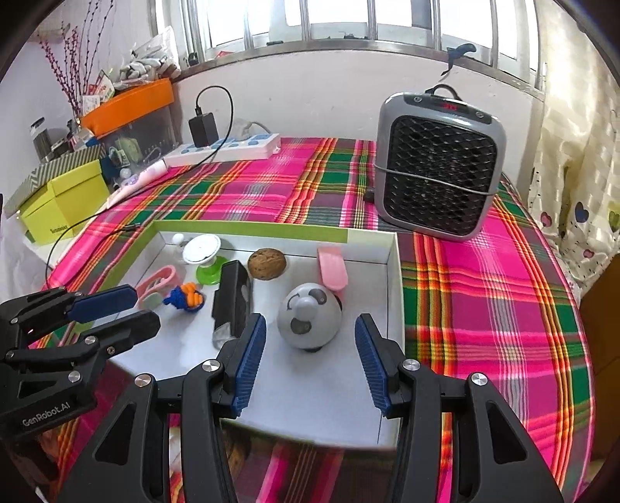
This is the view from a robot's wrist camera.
Could you check which is nearer to the camera, the grey panda toy seen at column 310, row 315 or the walnut seen at column 267, row 263?
Answer: the grey panda toy
Let me know the depth of the grey fan heater seen at column 438, row 166. I need it in inches.
Answer: about 6.4 inches
Checking: how far is the point at column 281, row 168 from my camera right now, in inches?
Answer: about 13.6 inches
Is the point at column 393, row 416 farther from the camera than the point at column 295, row 371, or is it the other way around?
Answer: the point at column 295, row 371
